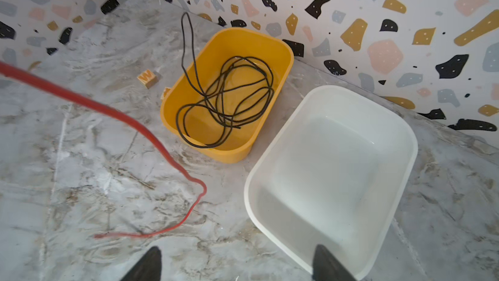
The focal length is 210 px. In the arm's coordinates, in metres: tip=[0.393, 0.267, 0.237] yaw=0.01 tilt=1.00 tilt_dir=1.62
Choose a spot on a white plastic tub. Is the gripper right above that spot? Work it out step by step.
White plastic tub: at (325, 182)
Going straight down, the gripper lands at: (243, 265)
Offset right in the image ≈ 0.132 m
Offset up in the image ≈ 0.105 m
Image right, in the arm's axes = (cos(yaw), sin(yaw)) = (cos(0.01), sin(0.01)) = (1.000, 0.010)
Image up, in the arm's axes = (-sin(yaw), cos(yaw)) = (-0.010, 1.000)
Move = offset right · image right + offset up · image up = 0.132 · (1.000, 0.010) + 0.105 · (-0.010, 1.000) = (0.131, 0.106) m
Target = tip + move = (0.393, 0.267) + (0.131, 0.106) = (0.524, 0.373) m
Distance to move = √(0.131² + 0.106²) = 0.169 m
Lined up (within 0.02 m)? 0.169 ≥ 0.02, so no
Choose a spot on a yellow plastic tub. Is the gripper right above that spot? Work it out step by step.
Yellow plastic tub: at (234, 41)
Going straight down, the gripper lands at: (243, 265)
Offset right in the image ≈ -0.009 m
Offset up in the image ≈ 0.369 m
Image right, in the arm's axes = (cos(yaw), sin(yaw)) = (cos(0.01), sin(0.01)) = (1.000, 0.010)
Image up, in the arm's axes = (-sin(yaw), cos(yaw)) = (-0.010, 1.000)
Move = offset right · image right + offset up · image up = -0.009 · (1.000, 0.010) + 0.369 · (-0.010, 1.000) = (-0.013, 0.369) m
Target = tip + move = (0.393, 0.267) + (-0.013, 0.369) = (0.380, 0.636) m
Distance to move = √((-0.013)² + 0.369²) = 0.369 m
Lined up (within 0.02 m)? 0.369 ≥ 0.02, so no
